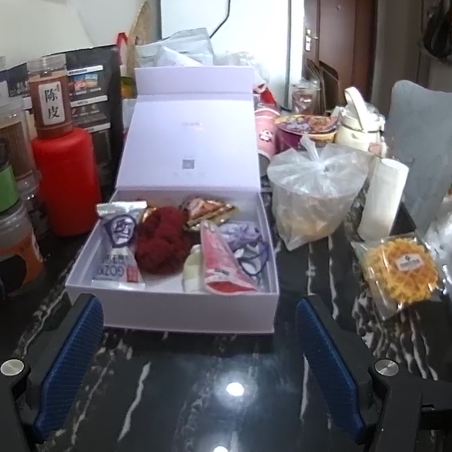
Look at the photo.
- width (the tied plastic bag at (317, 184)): 13.3 centimeters
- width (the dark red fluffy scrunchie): 7.1 centimeters
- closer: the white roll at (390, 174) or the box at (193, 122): The white roll
